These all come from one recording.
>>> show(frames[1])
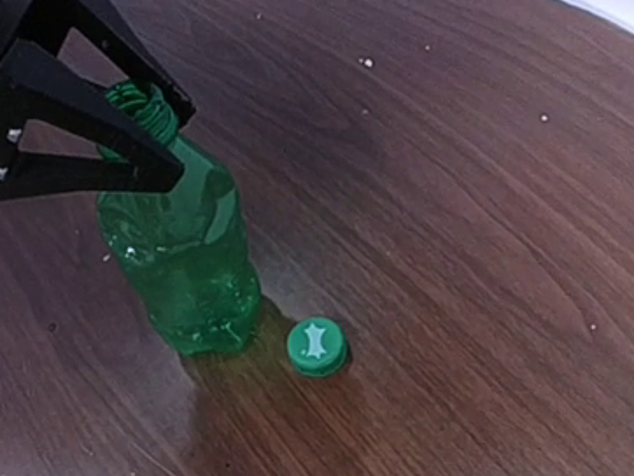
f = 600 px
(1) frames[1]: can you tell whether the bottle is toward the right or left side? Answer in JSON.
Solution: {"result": "left"}
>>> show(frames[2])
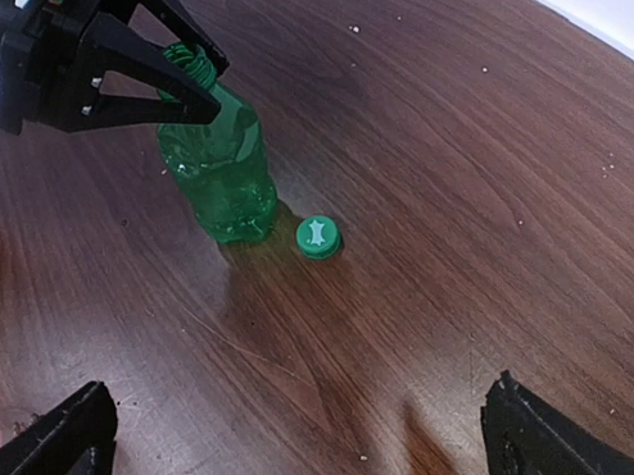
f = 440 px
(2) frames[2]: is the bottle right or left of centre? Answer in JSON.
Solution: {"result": "left"}
